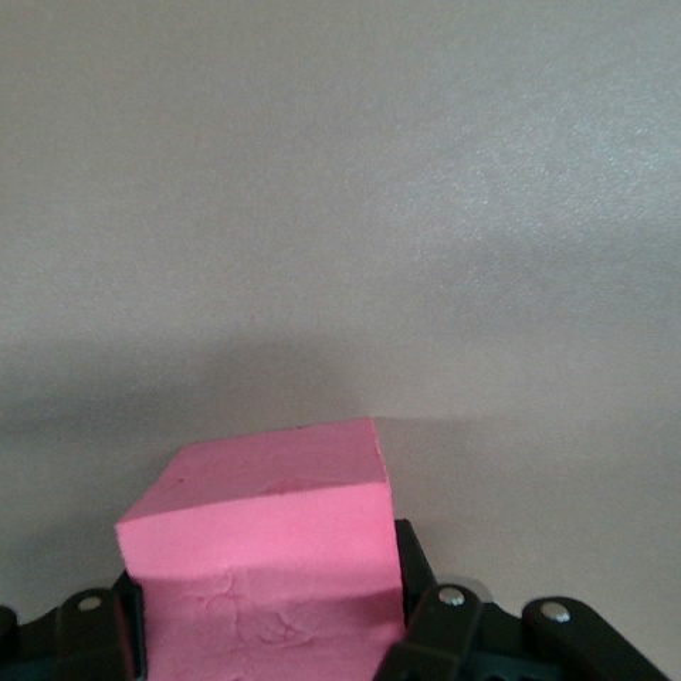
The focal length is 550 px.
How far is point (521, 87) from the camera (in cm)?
15.8
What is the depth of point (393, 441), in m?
0.170
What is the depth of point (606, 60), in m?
0.156
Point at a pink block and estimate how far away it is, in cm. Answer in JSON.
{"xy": [258, 545], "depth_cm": 11.3}
